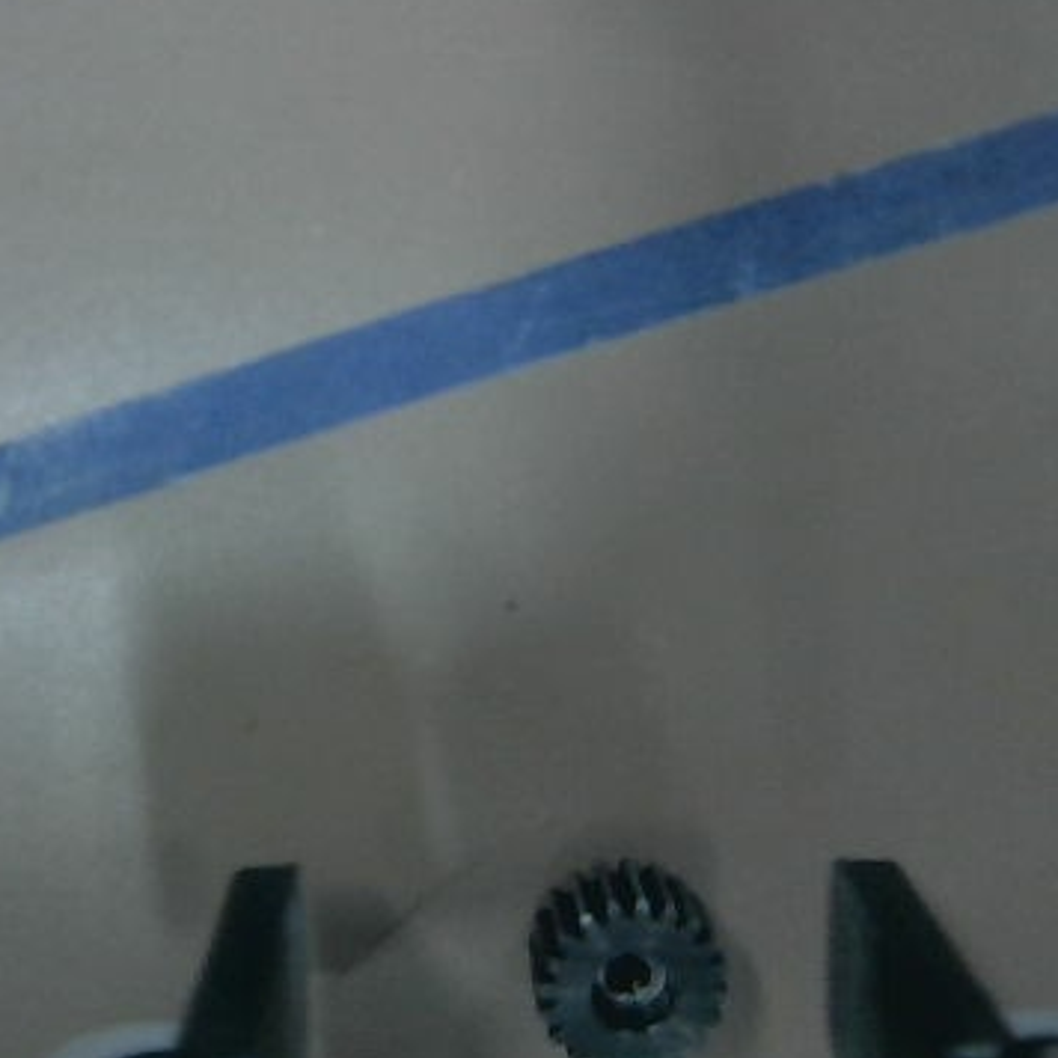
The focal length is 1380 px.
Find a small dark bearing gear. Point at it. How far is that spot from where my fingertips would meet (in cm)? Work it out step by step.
Where the fingertips would meet: at (563, 933), depth ≈ 16.0 cm
Small dark bearing gear: at (622, 955), depth ≈ 15.9 cm
Forward = object depth − fingertip depth = 15.9 − 16.0 = -0.1 cm
Right of the fingertips ≈ 0.7 cm
Down from the fingertips ≈ 0.2 cm
Distance = √(forward² + right² + down²) = √((-0.1)² + 0.7² + 0.2²) = 0.7 cm
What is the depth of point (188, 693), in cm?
15.9
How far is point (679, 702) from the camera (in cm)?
16.1
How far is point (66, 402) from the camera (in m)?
0.154
